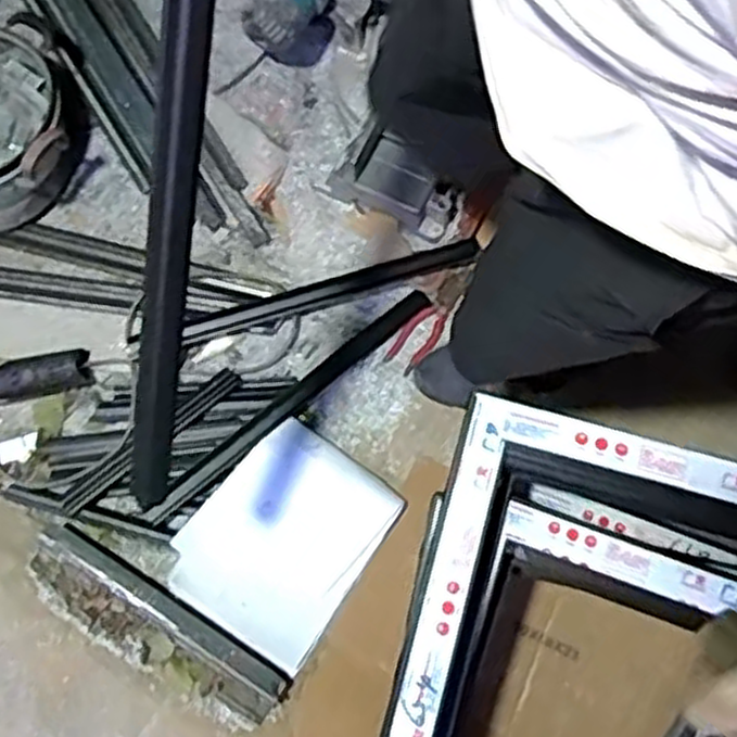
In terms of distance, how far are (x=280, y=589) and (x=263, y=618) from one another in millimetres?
44

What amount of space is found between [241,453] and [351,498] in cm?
17.0

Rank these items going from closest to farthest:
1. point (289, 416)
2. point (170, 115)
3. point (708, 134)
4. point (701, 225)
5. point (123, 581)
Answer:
point (708, 134)
point (701, 225)
point (170, 115)
point (123, 581)
point (289, 416)

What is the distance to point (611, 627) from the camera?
4.107 feet

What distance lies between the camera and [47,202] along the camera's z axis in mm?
1328

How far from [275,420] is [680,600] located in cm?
58.6

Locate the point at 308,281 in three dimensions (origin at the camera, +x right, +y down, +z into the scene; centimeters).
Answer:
(-9.3, -13.5, 130.9)

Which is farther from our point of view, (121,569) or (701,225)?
(121,569)

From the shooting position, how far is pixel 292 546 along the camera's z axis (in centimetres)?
121.7

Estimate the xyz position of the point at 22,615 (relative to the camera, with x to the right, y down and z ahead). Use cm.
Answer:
(-46.2, 32.9, 114.1)

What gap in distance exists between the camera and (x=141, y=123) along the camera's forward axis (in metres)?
1.360

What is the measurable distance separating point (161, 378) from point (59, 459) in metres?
0.622

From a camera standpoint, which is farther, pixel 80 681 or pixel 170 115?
pixel 80 681

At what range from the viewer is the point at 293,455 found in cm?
123.4

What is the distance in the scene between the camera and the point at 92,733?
1125 mm

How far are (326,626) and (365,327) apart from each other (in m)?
0.436

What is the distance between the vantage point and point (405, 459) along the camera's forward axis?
1.276 metres

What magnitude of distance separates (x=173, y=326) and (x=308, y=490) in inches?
23.58

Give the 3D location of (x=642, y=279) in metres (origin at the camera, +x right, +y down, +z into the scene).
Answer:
(0.167, -0.055, 0.527)

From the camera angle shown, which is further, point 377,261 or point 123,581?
point 377,261

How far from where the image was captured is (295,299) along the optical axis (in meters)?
1.289

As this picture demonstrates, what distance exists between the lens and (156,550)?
120.0 cm

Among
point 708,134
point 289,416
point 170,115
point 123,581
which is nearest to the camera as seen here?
point 708,134
